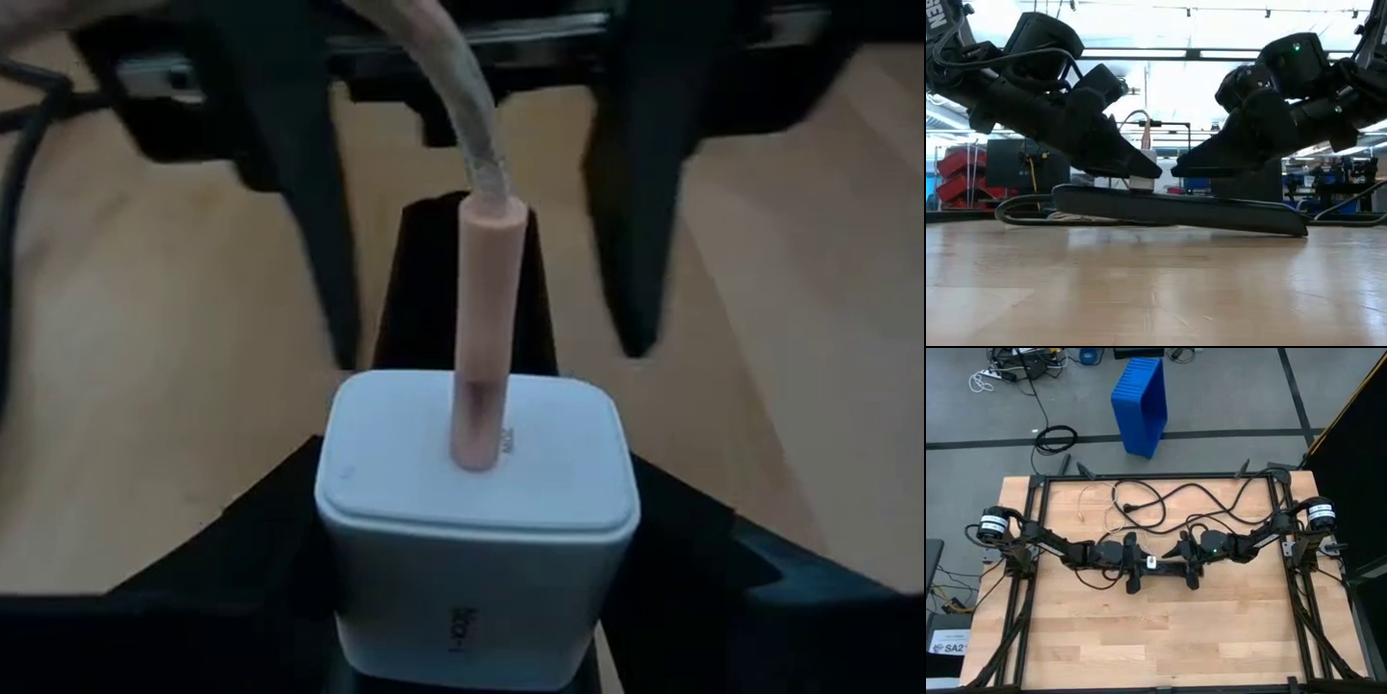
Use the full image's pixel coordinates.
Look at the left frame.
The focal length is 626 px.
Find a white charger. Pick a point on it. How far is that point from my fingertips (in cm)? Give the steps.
Where the fingertips would meet: at (450, 462), depth ≈ 11.0 cm
White charger: at (474, 481), depth ≈ 7.9 cm
Ahead = object depth - fingertip depth = 7.9 - 11.0 = -3.1 cm
Right of the fingertips ≈ 0.0 cm
Down from the fingertips ≈ -0.3 cm
Total distance = sqrt(ahead^2 + right^2 + down^2) = sqrt((-3.1)^2 + 0.0^2 + (-0.3)^2) = 3.1 cm
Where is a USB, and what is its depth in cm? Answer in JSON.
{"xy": [481, 317], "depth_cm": 7.3}
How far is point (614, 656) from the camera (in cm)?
8.5
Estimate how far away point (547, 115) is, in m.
0.38
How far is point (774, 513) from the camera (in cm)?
18.9
